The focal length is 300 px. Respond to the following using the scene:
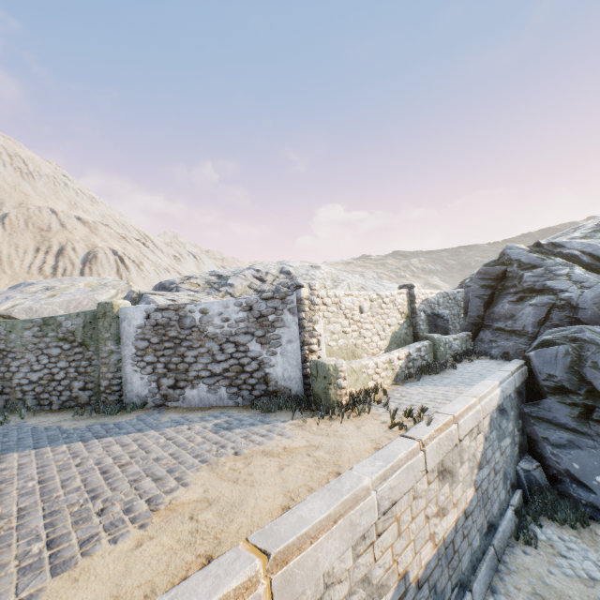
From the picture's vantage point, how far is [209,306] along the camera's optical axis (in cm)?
849

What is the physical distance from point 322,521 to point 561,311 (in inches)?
435

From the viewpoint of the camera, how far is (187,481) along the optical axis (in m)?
4.48

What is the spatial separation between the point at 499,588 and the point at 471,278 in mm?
13516

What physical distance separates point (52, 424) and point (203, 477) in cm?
607

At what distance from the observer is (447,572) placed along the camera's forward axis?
5.13m

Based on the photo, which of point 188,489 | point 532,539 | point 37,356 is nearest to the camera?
point 188,489

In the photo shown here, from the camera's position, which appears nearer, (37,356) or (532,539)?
(532,539)

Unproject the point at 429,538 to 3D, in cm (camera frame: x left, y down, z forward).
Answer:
(-209, 384, 482)

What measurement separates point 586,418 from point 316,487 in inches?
352

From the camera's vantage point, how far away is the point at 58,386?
9.47m

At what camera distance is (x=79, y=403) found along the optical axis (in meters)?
9.29

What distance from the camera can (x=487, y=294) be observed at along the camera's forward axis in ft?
44.5

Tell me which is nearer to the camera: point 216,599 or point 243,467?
point 216,599

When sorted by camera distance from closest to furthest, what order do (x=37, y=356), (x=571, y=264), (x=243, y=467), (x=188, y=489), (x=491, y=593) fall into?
(x=188, y=489) < (x=243, y=467) < (x=491, y=593) < (x=37, y=356) < (x=571, y=264)

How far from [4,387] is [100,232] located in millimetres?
47247

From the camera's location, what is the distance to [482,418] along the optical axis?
677cm

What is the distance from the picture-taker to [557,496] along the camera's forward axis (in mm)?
8211

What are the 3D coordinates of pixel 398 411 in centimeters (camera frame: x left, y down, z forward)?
(-223, 250, 675)

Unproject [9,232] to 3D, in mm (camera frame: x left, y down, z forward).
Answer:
(38627, -9048, 39938)

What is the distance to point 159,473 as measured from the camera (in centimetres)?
477

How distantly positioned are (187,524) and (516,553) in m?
7.46

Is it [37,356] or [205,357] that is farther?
[37,356]
